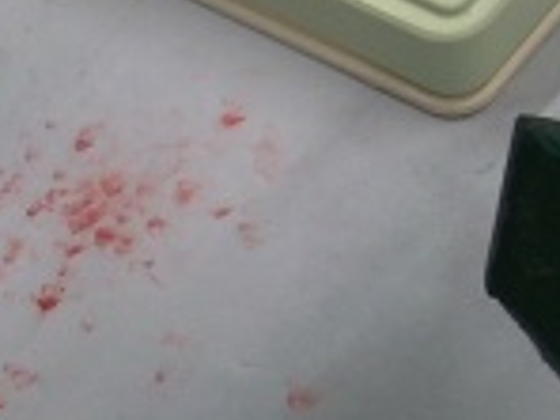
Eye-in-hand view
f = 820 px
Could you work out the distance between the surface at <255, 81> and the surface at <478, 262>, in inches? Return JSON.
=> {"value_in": 2.3}
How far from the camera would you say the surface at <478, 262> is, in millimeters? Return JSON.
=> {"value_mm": 136}
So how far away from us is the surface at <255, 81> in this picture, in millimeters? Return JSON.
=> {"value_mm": 166}
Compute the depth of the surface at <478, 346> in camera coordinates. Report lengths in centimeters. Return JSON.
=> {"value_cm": 12.9}
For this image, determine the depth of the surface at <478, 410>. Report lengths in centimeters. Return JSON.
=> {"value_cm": 12.5}
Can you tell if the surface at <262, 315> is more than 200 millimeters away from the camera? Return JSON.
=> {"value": false}
